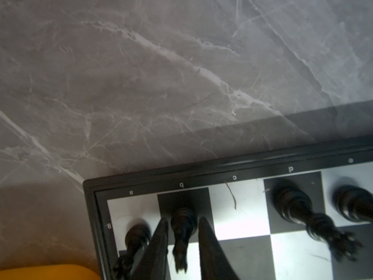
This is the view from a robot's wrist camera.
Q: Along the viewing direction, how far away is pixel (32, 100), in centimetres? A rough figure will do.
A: 13 centimetres
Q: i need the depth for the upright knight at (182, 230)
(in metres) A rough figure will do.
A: 0.09 metres
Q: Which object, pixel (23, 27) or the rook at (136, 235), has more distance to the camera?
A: pixel (23, 27)
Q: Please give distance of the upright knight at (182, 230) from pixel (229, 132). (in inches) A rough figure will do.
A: 3 inches
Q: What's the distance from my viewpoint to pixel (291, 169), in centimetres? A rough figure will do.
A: 10 centimetres
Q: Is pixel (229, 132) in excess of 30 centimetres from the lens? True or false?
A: false
